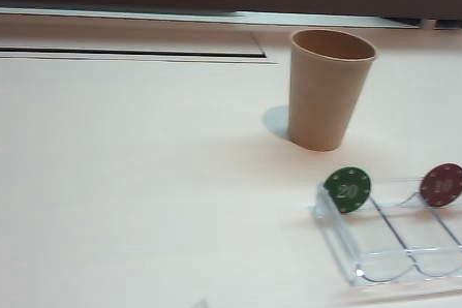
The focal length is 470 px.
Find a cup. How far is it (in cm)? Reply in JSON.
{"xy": [330, 61], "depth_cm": 36.9}
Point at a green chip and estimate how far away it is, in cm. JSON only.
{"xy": [348, 185], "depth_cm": 34.0}
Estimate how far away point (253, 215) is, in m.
0.342
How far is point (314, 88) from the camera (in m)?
0.389
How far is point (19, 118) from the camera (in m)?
0.420
